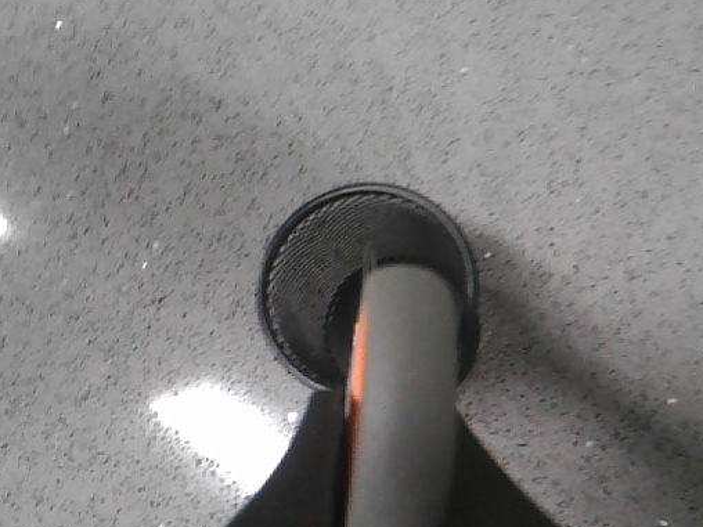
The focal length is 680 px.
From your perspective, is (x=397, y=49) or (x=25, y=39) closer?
(x=397, y=49)

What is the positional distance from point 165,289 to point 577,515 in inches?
9.66

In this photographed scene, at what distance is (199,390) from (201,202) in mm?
109

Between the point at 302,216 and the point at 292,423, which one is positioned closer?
the point at 302,216

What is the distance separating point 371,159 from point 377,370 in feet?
1.047

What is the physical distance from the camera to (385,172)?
1.255 feet

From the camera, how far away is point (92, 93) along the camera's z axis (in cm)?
43.9

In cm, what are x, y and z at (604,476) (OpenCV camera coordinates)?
(11.8, 9.9, 31.5)

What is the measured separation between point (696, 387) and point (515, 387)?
84 millimetres

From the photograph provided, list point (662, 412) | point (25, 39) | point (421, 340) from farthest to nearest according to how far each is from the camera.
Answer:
point (25, 39)
point (662, 412)
point (421, 340)

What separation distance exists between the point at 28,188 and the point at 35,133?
0.038 m

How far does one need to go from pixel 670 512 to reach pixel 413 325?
0.285 m

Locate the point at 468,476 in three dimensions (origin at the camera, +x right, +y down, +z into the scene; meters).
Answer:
(0.014, 0.026, 0.083)

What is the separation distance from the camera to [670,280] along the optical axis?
0.334 metres

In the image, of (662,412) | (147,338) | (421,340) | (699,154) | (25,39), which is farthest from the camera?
(25,39)

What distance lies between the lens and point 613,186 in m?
0.354

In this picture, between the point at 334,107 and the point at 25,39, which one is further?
the point at 25,39

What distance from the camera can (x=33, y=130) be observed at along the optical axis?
17.32 inches

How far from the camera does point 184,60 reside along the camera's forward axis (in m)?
0.433

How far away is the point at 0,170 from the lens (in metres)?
0.436

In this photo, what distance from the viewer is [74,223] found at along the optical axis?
0.414 meters

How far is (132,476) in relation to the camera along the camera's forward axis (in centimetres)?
36.3

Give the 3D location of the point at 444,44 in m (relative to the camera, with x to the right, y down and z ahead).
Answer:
(0.056, -0.130, 0.400)
